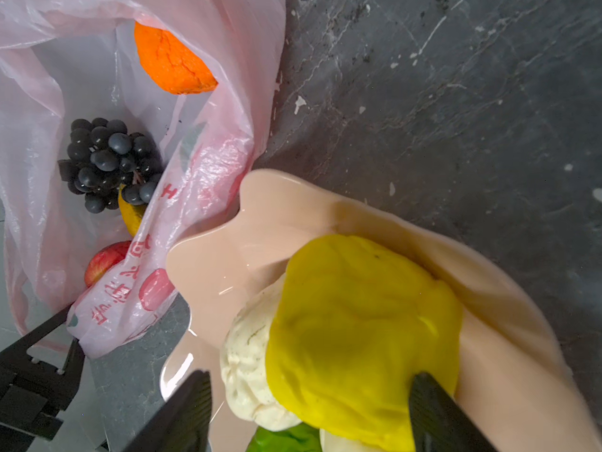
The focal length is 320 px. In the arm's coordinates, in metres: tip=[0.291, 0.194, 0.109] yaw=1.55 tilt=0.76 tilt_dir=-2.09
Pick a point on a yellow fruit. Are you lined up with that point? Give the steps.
Yellow fruit: at (358, 328)
Going straight down, the gripper lands at: (331, 366)
Offset right in the image ≈ 0.004 m
Offset up in the image ≈ 0.009 m
Image right, in the arm's axes = (cos(yaw), sin(yaw)) = (cos(1.55), sin(1.55)) = (0.021, 1.000)
Image up, in the arm's axes = (-sin(yaw), cos(yaw)) = (-1.000, 0.021)
Move = offset right · image right + offset up · image up = 0.004 · (0.021, 1.000) + 0.009 · (-1.000, 0.021) = (-0.009, 0.004) m
New position = tip + move = (0.291, 0.194) + (-0.009, 0.004) = (0.282, 0.198) m
Length of the move = √((-0.009)² + 0.004²) = 0.010 m
Lined up (within 0.02 m)? 0.010 < 0.02, so yes
